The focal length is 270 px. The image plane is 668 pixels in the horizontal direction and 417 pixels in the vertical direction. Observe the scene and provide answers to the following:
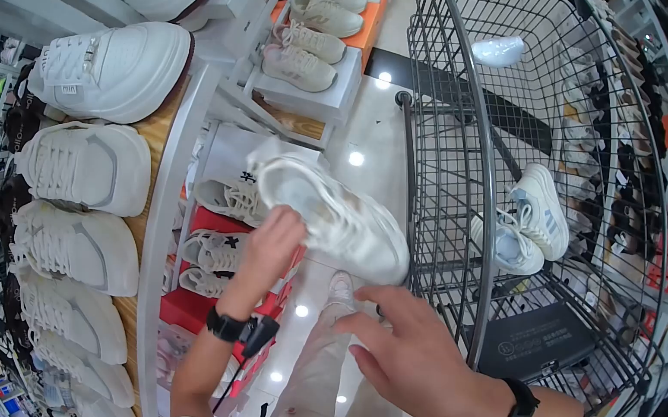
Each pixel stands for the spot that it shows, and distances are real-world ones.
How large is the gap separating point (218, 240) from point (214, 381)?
0.368 m

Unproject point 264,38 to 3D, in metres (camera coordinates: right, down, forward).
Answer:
(-0.213, -0.544, 0.700)

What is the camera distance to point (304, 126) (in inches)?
37.92

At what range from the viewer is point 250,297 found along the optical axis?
310 millimetres

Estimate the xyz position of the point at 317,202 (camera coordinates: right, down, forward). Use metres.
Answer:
(-0.023, -0.008, 0.371)

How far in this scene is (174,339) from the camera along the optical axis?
0.511 metres

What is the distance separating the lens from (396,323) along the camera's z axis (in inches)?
7.20

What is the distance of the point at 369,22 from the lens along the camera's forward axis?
0.697 metres

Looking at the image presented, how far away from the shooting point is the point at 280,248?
0.302 meters

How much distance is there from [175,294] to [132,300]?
1.540 ft

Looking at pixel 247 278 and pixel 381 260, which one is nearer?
pixel 247 278

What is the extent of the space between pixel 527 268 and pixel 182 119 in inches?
26.43

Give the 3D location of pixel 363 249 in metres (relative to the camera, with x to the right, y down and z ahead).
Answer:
(0.040, 0.054, 0.347)

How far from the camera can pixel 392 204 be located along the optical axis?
986 mm

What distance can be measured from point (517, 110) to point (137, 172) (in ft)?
4.223

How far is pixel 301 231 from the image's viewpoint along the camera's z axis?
310 millimetres

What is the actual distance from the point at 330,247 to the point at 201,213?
0.444 metres

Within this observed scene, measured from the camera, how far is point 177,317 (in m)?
0.581

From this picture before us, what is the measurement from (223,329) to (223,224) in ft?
1.300
